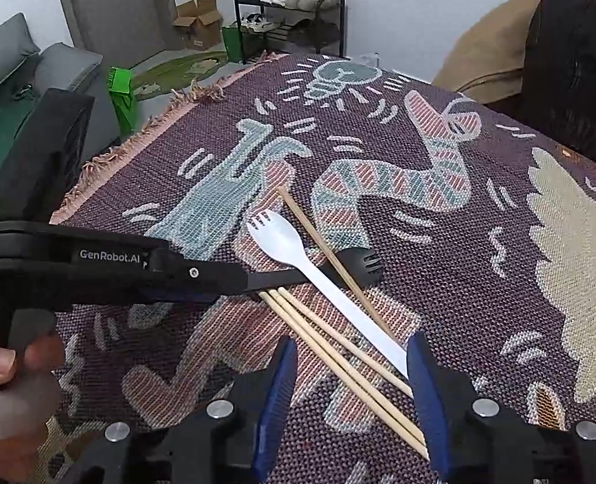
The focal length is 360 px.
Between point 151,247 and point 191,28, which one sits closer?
point 151,247

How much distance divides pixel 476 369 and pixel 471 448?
15.0 centimetres

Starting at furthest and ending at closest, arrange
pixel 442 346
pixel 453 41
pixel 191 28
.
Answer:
pixel 191 28 > pixel 453 41 > pixel 442 346

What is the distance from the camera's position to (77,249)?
0.129m

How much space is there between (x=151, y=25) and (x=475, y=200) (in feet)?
8.992

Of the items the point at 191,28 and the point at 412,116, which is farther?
the point at 191,28

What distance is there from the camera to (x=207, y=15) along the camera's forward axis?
6.784 ft

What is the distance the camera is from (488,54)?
0.380 metres

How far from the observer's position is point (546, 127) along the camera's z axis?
35.3 centimetres

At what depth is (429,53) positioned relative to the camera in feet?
4.704

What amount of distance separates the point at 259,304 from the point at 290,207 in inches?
3.30

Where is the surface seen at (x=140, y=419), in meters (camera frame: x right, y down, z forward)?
(-0.103, 0.108, 0.187)

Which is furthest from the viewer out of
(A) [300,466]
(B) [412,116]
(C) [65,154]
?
(B) [412,116]

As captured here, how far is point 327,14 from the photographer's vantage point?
4.923 feet

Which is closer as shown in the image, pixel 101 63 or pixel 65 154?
pixel 65 154

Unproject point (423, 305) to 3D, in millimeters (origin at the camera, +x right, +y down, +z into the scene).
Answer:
(81, 42, 218)

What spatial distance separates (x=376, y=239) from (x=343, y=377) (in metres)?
0.105

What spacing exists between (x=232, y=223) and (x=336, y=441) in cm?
17.4

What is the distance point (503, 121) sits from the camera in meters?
0.341

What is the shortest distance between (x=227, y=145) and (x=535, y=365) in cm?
32.1

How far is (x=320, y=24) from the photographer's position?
152.9 cm

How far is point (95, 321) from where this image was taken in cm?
23.1

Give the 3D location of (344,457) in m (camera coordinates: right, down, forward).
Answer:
(0.022, 0.118, 0.167)
